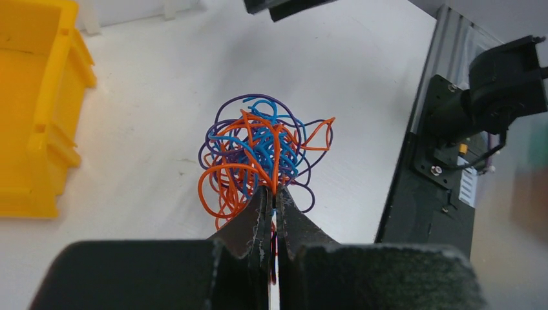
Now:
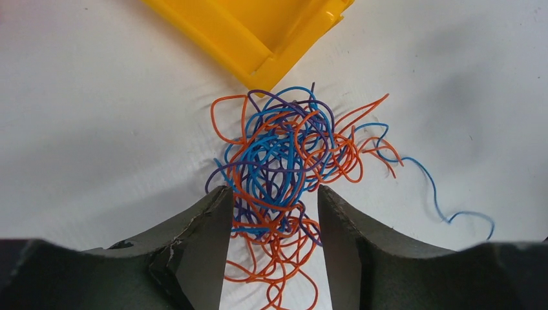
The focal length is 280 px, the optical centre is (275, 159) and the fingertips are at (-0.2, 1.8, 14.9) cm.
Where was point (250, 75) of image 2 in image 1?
[31, 214]
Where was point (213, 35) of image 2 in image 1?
out of view
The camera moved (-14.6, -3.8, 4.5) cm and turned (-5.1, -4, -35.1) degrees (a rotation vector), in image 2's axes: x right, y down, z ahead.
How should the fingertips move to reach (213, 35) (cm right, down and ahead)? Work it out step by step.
Match in image 1: out of view, so can't triangulate
Estimated depth ~ 16.7 cm
Right of the camera = (x - centre x) * depth / focal length = (213 - 275) * 16.7 / 280 = -3.7 cm
Down from the camera = (y - centre y) * depth / focal length = (35 - 159) * 16.7 / 280 = -7.4 cm
From the fingertips = (right, down, depth) - fingertips = (-3.7, -7.4, 16.7) - (-0.2, 1.8, 14.9) = (-3.5, -9.2, 1.8) cm
Is that point where the fingertips would close? no
